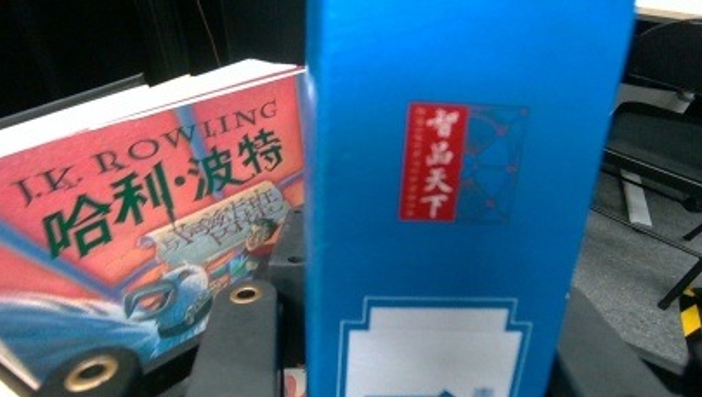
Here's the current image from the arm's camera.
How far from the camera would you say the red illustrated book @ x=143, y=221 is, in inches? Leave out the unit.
6.6
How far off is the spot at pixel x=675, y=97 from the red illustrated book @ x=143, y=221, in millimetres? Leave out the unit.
2005
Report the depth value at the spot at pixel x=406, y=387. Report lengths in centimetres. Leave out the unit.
6.2
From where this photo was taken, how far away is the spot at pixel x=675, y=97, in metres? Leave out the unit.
1.537
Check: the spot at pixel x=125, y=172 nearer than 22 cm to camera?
yes
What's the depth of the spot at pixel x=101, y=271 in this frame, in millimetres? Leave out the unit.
160
